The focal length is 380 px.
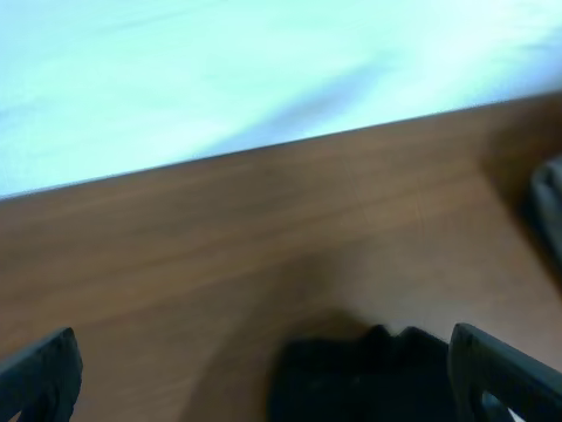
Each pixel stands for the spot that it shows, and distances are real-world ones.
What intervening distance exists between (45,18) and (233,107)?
0.632 ft

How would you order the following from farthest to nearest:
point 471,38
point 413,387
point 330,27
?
1. point 471,38
2. point 413,387
3. point 330,27

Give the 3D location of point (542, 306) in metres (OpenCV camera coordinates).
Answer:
(0.356, 0.130, 0.526)

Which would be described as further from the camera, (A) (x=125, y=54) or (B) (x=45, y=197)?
(B) (x=45, y=197)

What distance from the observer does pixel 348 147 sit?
1.767 feet

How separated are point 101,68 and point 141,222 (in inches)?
7.04

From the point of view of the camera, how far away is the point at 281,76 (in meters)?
0.378

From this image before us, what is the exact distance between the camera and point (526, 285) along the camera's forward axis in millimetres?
533

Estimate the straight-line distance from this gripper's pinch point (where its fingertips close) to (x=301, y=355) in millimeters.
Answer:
336

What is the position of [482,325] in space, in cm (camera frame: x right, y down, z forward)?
(25.5, 14.5, 48.8)

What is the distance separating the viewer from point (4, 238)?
368 millimetres

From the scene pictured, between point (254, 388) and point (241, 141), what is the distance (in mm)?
279

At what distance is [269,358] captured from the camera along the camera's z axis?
1.307 feet

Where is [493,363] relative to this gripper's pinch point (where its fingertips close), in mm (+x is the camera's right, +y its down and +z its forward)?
(48, -3, -17)

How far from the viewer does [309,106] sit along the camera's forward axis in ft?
1.478

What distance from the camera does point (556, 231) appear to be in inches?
21.31

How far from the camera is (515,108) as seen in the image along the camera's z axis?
68.0 cm

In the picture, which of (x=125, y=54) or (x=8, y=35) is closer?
(x=8, y=35)

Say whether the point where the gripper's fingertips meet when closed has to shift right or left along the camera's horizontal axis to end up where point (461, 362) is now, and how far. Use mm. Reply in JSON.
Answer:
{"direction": "right", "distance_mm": 47}

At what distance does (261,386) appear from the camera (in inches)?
15.17

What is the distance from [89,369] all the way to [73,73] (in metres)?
0.262

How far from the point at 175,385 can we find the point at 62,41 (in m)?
0.308

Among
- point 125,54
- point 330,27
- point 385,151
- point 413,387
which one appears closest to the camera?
point 125,54

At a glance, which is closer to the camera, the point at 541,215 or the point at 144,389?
the point at 144,389

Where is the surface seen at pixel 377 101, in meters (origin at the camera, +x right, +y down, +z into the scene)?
(0.126, -0.143, 0.502)

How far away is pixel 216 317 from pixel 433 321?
0.266 m

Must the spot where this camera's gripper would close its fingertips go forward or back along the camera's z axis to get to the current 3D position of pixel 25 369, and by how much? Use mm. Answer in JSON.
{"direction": "back", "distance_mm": 23}
